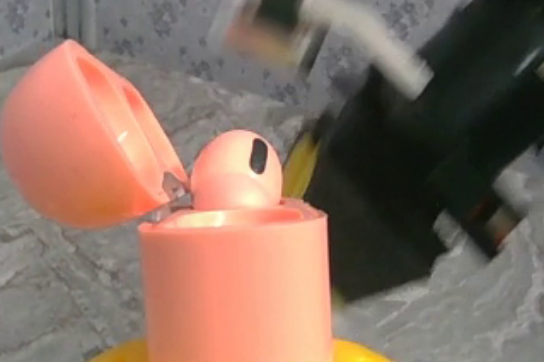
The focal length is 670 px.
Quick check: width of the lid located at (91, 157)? 0.7 in
